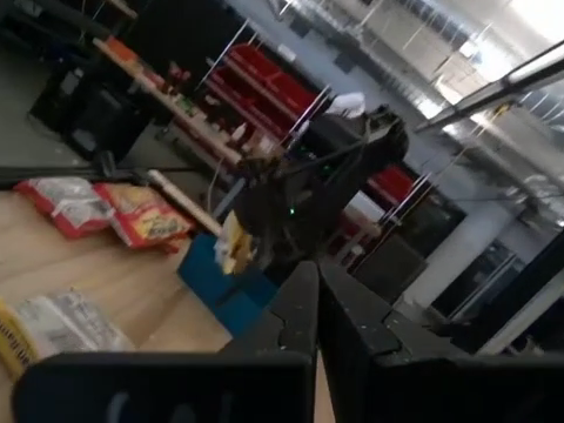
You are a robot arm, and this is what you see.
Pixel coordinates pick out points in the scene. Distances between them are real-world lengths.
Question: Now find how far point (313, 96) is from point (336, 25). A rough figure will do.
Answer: Approximately 0.8 meters.

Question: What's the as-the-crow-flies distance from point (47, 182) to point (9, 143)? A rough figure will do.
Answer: Approximately 2.4 meters.

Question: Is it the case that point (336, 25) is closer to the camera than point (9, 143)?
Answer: No.

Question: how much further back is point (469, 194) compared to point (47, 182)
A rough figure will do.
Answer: Approximately 4.2 meters.

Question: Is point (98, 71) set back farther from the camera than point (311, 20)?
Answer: No.

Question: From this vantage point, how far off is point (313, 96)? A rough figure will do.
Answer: Approximately 4.6 meters.

